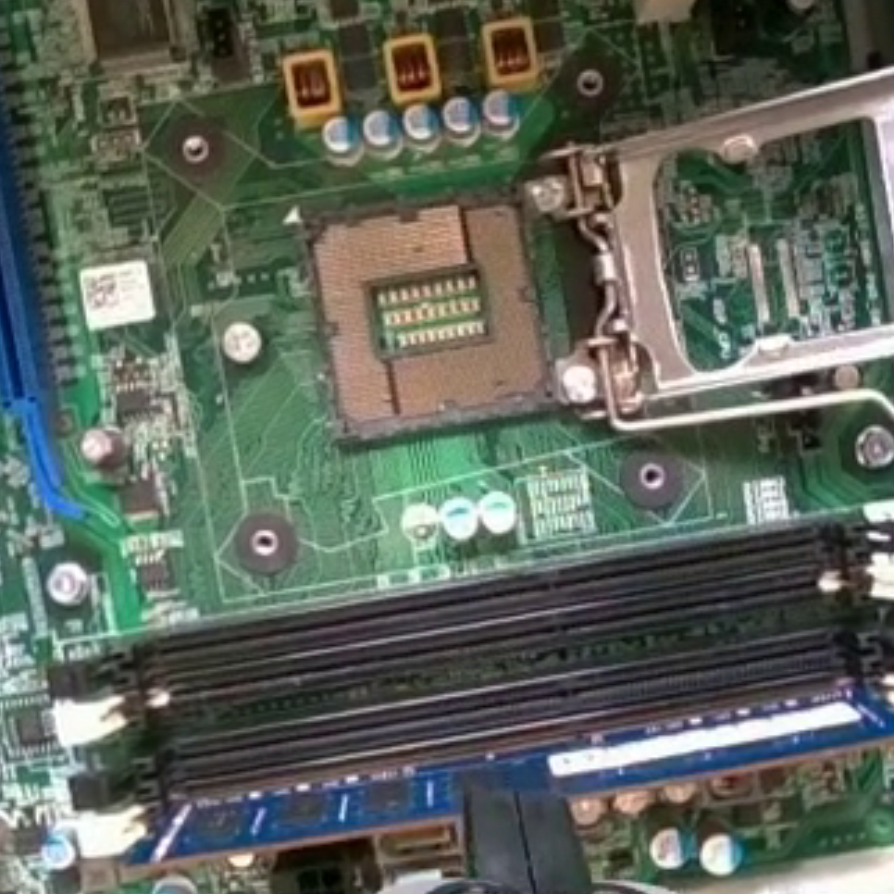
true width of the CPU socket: 1.5 inches
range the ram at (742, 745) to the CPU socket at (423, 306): 3.8 inches
